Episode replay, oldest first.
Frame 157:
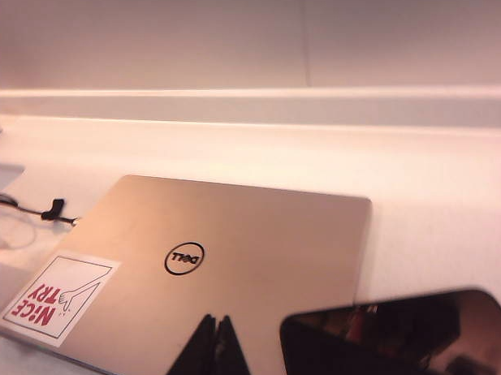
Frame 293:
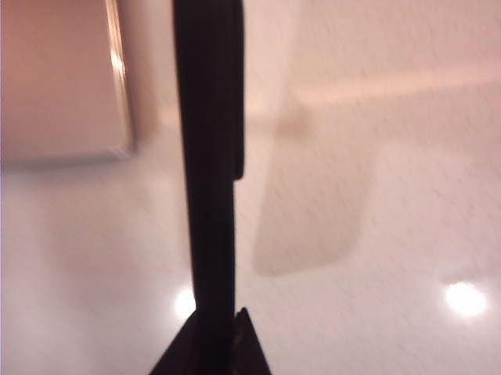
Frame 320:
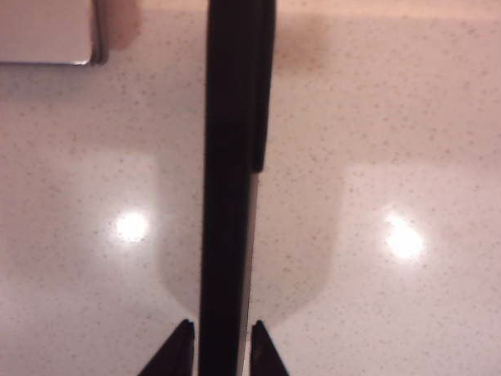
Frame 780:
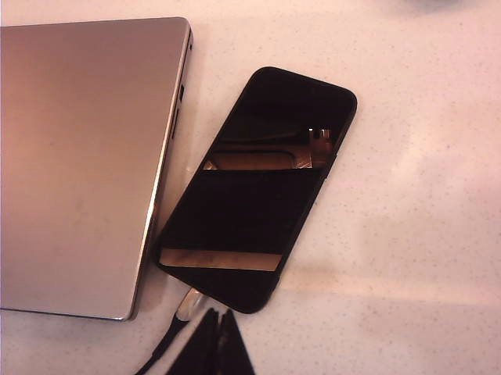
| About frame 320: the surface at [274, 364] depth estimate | 80 mm. |
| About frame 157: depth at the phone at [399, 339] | 272 mm. |
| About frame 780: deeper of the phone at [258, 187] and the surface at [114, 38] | The surface at [114, 38]. |
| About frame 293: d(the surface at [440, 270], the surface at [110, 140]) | 201 mm. |
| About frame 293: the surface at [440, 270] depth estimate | 196 mm. |
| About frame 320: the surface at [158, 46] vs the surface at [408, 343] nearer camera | The surface at [158, 46]. |
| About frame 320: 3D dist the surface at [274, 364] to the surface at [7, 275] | 161 mm. |
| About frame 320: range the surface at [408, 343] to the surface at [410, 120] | 108 mm. |
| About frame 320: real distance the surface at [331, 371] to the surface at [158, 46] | 173 mm. |
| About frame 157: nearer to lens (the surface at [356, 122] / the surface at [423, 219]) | The surface at [423, 219]. |
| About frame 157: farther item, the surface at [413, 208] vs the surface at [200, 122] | The surface at [200, 122]. |
